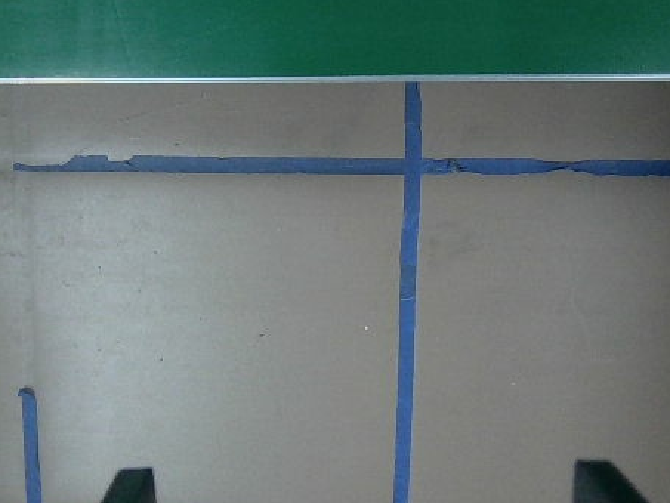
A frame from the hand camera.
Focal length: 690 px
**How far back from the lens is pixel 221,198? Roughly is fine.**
17 inches.

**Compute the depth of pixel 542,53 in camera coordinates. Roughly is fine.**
14 inches.

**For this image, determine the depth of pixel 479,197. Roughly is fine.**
17 inches.

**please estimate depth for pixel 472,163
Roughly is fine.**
17 inches.

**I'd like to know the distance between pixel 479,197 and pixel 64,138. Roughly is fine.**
10 inches.

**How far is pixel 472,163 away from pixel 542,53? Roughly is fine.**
4 inches.

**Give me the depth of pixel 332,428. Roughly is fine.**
18 inches.

